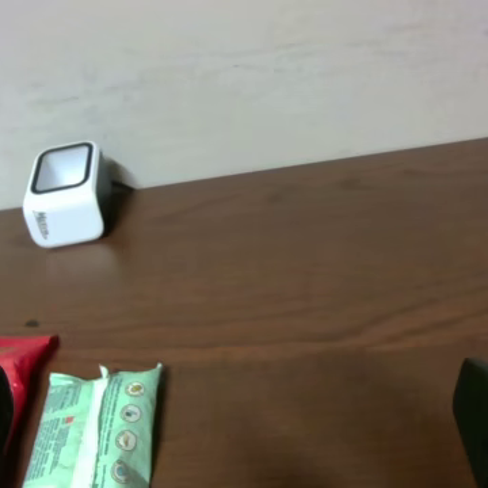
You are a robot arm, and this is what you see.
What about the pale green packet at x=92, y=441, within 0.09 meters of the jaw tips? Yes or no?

no

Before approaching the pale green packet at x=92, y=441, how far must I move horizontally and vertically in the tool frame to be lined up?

left 0.078 meters, then down 0.138 meters

